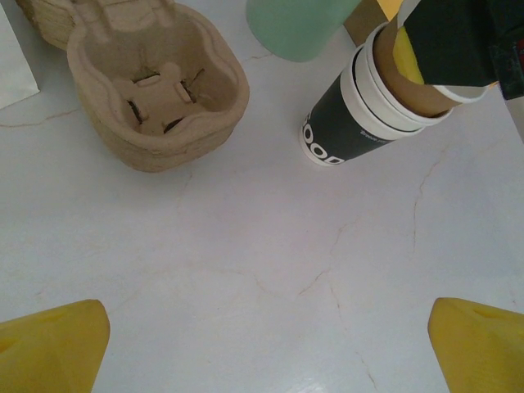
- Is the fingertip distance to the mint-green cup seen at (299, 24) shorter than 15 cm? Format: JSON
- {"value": false}
